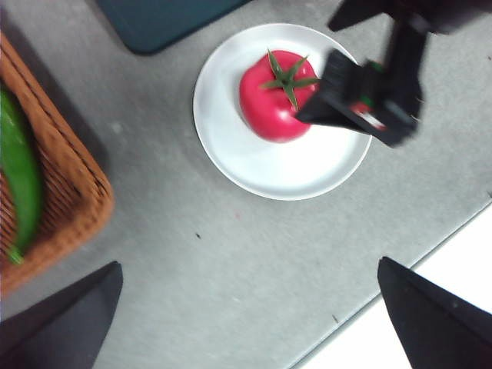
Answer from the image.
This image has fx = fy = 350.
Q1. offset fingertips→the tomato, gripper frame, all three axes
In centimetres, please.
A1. Right 1.5 centimetres; up 2.5 centimetres; forward 22.1 centimetres.

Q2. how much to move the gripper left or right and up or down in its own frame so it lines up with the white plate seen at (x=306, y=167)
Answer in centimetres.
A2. Right 5.6 centimetres; down 3.9 centimetres.

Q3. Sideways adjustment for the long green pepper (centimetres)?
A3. Left 20.2 centimetres.

